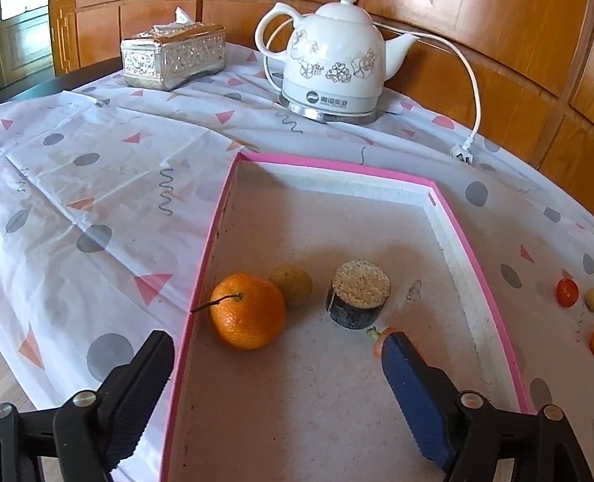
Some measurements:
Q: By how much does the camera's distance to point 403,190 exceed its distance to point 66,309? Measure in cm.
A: Roughly 12.4 cm
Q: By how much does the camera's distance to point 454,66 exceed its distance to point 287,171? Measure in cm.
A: Roughly 13.7 cm
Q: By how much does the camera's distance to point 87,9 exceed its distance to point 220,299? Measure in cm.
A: Roughly 58.0 cm
